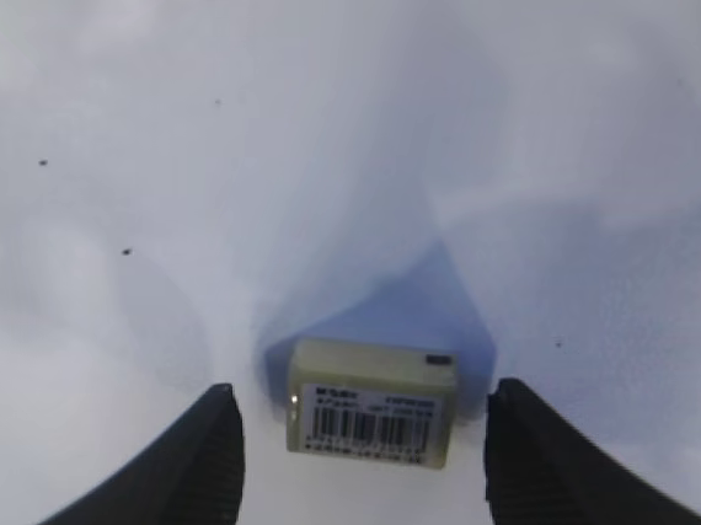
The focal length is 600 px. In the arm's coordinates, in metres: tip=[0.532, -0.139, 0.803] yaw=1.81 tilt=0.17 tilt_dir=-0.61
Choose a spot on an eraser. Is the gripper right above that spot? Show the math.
Eraser: pixel (370, 403)
Going straight down, the gripper lands at: (359, 397)
Error right in the picture: about 0.003 m
Error up in the picture: about 0.002 m
Picture right, in the arm's axes = (cos(yaw), sin(yaw)) = (cos(1.81), sin(1.81)) = (-0.237, 0.972)
Picture up, in the arm's axes = (-sin(yaw), cos(yaw)) = (-0.972, -0.237)
Move = error right * picture right + error up * picture up = 0.003 * (-0.237, 0.972) + 0.002 * (-0.972, -0.237) = (-0.003, 0.002) m
Goal = tip + move = (0.532, -0.139) + (-0.003, 0.002) = (0.529, -0.137) m
Distance to move = sqrt((-0.003)^2 + 0.002^2) = 0.004 m
Lined up (within 0.02 m)? 0.004 < 0.02, so yes
